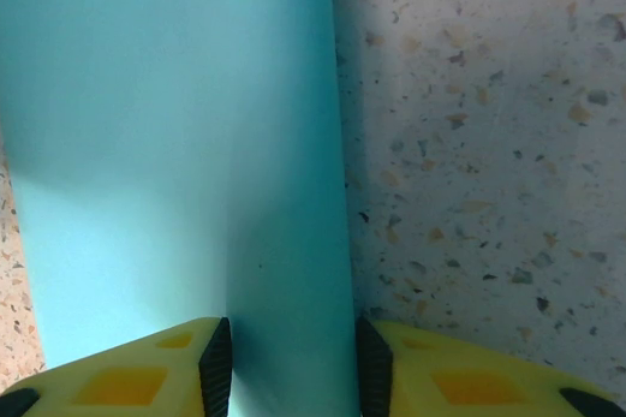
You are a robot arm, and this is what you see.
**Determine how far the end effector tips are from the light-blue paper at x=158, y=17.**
Approximately 7.1 centimetres.

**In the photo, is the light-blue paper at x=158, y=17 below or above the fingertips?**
Above.

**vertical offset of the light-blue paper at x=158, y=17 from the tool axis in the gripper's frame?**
Up 5.7 centimetres.

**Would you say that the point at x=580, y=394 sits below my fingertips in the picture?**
Yes.

